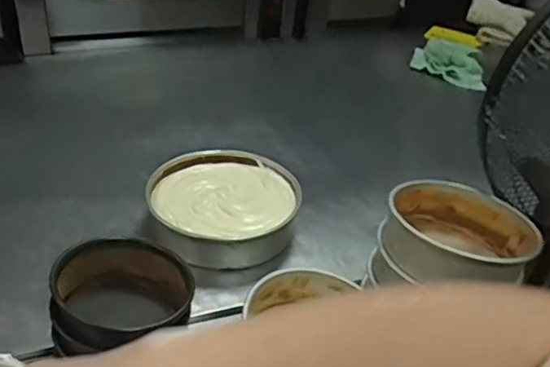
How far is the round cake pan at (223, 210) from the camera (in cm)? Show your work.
Opposite edges: (145, 199), (302, 199)
Physical size: about 27.9 cm
Size in the image = 302 - 145 = 157 px
Focal length: about 590 px
Distance from the camera = focal length * physical size / size in the image = 590 * 27.9 / 157 = 104.8 cm
